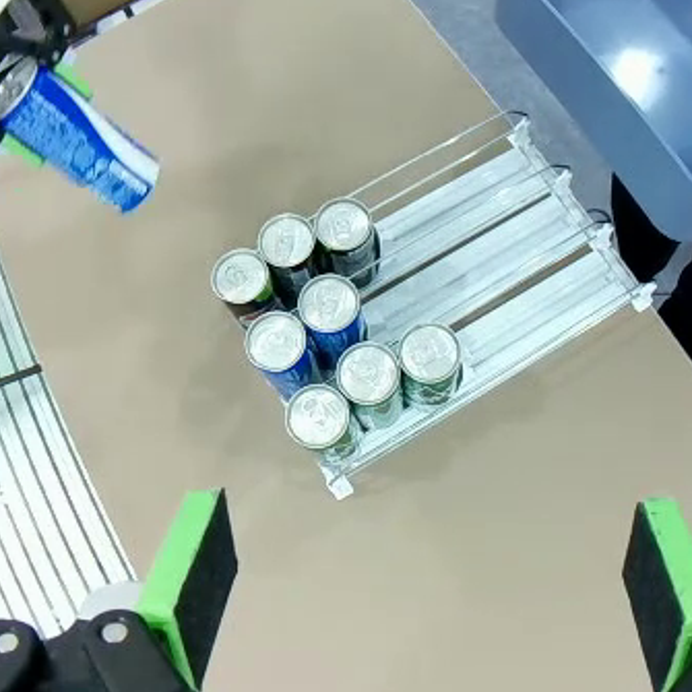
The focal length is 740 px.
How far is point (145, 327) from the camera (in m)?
0.758
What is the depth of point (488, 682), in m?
0.637
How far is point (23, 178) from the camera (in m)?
0.821
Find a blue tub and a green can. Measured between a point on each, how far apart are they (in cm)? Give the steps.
Blue tub: at (678, 48), depth ≈ 58.9 cm
Green can: at (430, 348), depth ≈ 60.1 cm
Offset in the image plane ≈ 33.5 cm
Depth offset = 60.1 - 58.9 = 1.2 cm
Total distance = √(offset in the image plane² + depth offset²) = √(33.5² + 1.2²) = 33.5 cm
